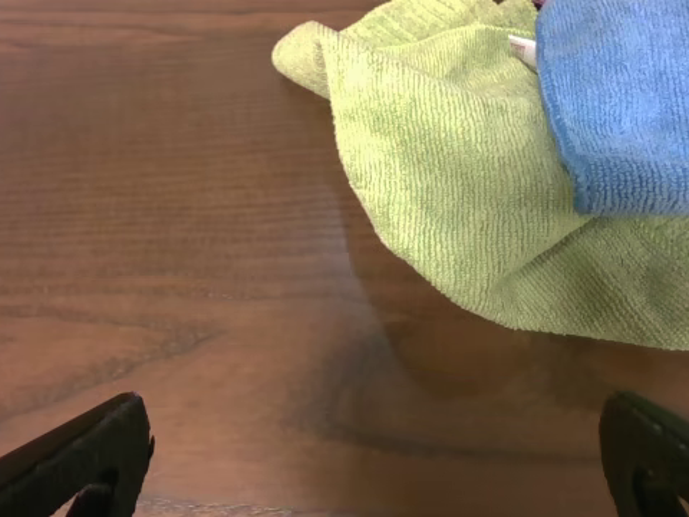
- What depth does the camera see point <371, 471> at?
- 16.2 centimetres
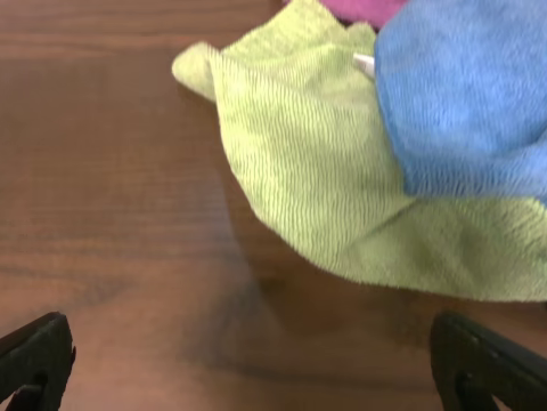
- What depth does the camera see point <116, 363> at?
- 16.8 centimetres
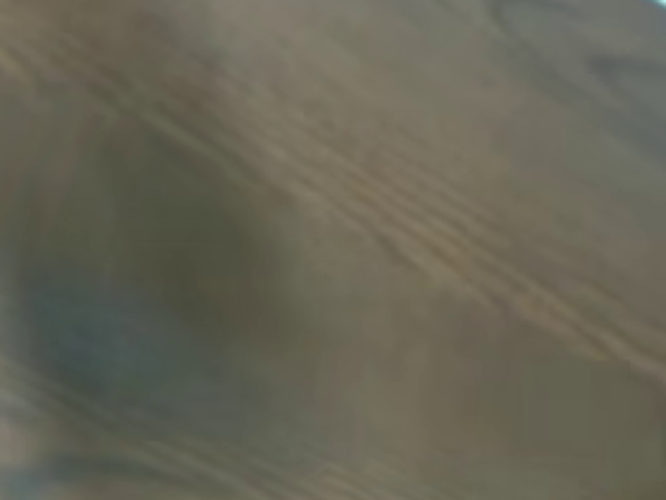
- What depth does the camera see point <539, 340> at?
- 61.3 centimetres
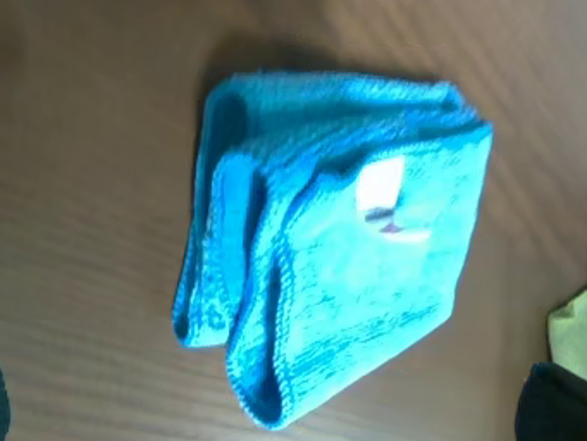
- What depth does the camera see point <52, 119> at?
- 16.2 centimetres
